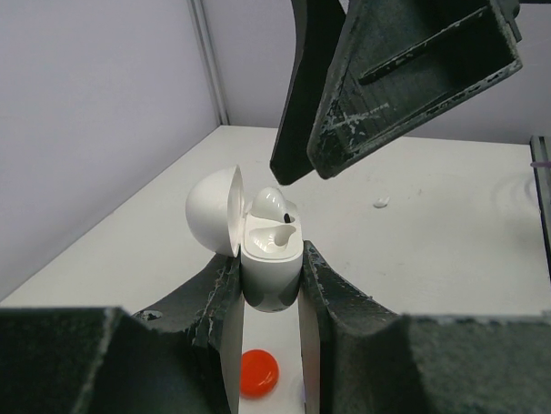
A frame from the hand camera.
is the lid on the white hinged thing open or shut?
open

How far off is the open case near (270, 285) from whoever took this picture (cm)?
Around 11.3 cm

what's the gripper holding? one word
case

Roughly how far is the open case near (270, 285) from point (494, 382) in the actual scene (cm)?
Around 8.6 cm

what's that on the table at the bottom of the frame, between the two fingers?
glossy red round object

